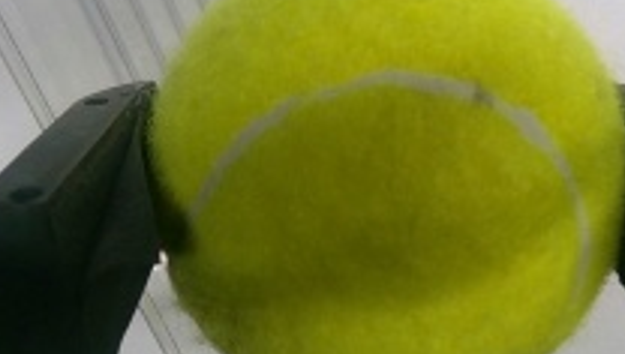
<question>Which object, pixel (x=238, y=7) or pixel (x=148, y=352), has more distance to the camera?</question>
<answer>pixel (x=148, y=352)</answer>
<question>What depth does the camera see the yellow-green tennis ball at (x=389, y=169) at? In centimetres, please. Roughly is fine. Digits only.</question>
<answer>8</answer>
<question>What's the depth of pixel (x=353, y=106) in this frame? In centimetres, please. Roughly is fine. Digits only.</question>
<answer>8</answer>
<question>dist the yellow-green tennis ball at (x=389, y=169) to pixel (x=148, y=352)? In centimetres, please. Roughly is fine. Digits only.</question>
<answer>20</answer>
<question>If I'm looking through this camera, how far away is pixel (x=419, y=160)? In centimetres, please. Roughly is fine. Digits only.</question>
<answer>8</answer>
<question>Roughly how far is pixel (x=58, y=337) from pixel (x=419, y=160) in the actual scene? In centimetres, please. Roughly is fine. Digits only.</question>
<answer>5</answer>
